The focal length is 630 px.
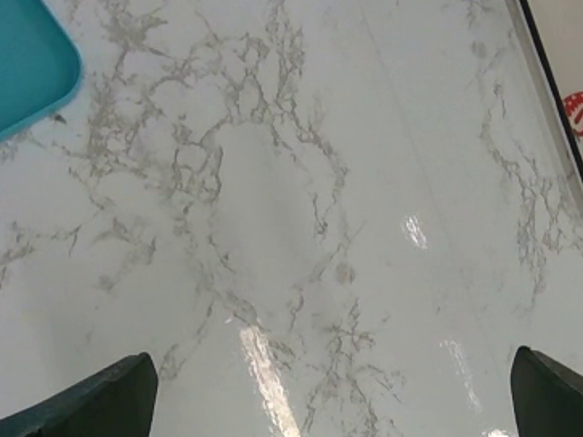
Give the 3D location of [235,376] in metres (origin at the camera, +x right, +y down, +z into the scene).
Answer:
(-0.030, 0.086, 0.339)

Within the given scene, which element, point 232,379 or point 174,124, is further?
point 174,124

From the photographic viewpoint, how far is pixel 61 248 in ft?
1.066

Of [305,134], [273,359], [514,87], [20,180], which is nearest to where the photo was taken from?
[20,180]

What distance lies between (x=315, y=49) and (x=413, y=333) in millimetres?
186

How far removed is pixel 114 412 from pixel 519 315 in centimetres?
34.6

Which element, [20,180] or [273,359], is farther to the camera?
[273,359]

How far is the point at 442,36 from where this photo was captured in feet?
1.434

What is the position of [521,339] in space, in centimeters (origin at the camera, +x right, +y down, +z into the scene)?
(15.4, 8.1, 40.7)

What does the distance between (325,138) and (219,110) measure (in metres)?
0.066

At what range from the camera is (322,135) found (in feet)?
1.276

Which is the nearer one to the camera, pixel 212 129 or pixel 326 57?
pixel 212 129

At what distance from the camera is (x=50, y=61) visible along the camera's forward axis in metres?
0.343

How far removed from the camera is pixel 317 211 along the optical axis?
0.377 m

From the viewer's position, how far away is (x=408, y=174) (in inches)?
15.91

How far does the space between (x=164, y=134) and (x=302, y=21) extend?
0.116 m

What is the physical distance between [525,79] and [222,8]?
222 mm

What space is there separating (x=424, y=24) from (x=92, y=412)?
0.384 m

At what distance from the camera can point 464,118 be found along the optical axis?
16.89 inches

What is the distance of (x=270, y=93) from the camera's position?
38.4cm

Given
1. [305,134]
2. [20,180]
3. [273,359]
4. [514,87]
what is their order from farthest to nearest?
1. [514,87]
2. [305,134]
3. [273,359]
4. [20,180]

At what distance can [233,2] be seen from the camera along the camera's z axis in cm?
38.9

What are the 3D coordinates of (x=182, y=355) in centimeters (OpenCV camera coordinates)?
(-5.7, 7.3, 33.2)
